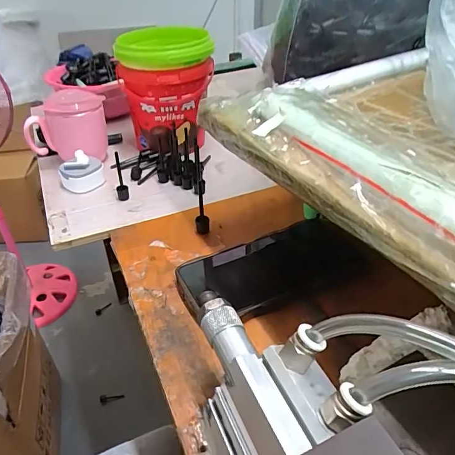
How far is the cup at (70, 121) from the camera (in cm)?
55.1
